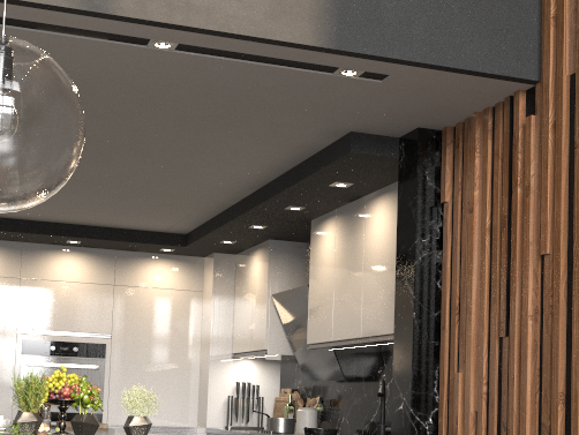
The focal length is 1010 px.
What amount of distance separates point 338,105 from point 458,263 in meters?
0.87

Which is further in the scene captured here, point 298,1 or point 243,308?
point 243,308

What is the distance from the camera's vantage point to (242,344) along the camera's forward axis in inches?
305

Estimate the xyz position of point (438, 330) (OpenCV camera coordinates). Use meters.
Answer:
(0.68, 0.52, 4.59)

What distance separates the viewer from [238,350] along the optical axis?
7.84 meters

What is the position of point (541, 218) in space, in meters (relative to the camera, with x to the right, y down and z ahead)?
(0.95, 0.01, 3.87)

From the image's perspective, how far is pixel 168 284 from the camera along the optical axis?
8235 millimetres

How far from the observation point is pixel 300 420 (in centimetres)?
712

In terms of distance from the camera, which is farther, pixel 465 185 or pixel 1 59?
pixel 465 185

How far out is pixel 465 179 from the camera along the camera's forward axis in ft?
14.7

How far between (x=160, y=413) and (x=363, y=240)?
312 cm

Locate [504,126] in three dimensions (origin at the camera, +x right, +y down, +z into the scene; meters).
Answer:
(0.88, -0.37, 4.22)

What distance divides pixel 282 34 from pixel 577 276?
1.36 metres

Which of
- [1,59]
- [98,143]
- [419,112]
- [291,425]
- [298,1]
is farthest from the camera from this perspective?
[291,425]

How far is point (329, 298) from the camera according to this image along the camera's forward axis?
6.11 m

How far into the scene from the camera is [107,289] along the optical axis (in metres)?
8.06

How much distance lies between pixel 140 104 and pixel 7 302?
3.80 meters

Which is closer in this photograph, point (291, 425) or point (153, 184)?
point (153, 184)

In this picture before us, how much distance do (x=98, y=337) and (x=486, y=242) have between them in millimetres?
4472

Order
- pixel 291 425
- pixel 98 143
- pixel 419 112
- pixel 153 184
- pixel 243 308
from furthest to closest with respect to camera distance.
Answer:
pixel 243 308
pixel 291 425
pixel 153 184
pixel 98 143
pixel 419 112

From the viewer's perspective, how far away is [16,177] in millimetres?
1316

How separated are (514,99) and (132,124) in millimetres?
1781

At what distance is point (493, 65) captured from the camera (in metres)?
3.96
